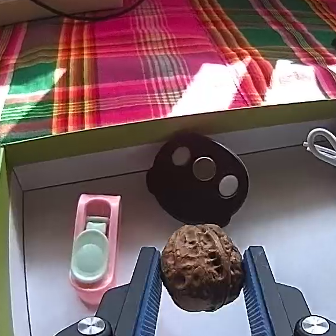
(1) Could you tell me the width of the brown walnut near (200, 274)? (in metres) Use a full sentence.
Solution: The span of the brown walnut near (200, 274) from edge to edge is 0.026 m.
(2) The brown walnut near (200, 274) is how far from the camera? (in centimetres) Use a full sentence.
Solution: Relative to the camera, the brown walnut near (200, 274) sits at a depth of 10.4 cm.
